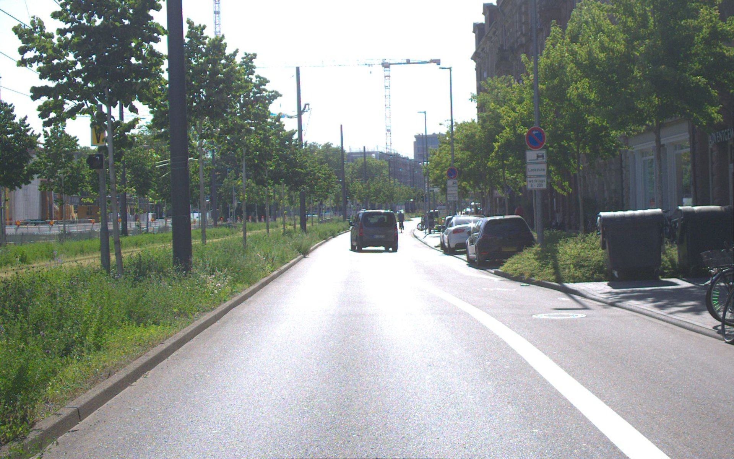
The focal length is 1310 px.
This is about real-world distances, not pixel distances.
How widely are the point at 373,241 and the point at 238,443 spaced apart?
157 ft

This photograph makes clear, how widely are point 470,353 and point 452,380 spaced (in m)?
2.19

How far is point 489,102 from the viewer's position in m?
59.4

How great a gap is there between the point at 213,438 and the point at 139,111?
10063 millimetres

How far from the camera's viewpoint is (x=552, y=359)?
13.7 m

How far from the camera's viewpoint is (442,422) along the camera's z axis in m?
9.90

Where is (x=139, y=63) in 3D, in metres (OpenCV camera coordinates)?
(-3.25, -2.31, 18.90)

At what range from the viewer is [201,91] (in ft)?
92.3

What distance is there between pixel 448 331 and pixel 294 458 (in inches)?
350

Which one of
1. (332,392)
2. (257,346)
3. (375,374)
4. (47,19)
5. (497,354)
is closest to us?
(332,392)

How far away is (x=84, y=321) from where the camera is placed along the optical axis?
1286 cm

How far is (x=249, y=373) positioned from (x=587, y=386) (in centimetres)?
328

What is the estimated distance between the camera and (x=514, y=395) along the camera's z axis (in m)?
11.2

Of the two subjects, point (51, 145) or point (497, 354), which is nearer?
point (497, 354)

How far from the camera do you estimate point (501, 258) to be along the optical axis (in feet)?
125

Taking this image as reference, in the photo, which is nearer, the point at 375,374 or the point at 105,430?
the point at 105,430

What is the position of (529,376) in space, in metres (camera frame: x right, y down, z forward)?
(1.55, 1.42, 12.33)

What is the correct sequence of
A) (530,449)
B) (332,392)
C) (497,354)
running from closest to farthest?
(530,449), (332,392), (497,354)

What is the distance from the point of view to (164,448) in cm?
868

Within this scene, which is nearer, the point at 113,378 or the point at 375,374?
the point at 113,378

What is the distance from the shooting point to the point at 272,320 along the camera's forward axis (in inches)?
747

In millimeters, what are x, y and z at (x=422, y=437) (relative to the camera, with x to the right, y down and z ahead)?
(405, 1473, 9156)

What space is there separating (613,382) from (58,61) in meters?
10.7
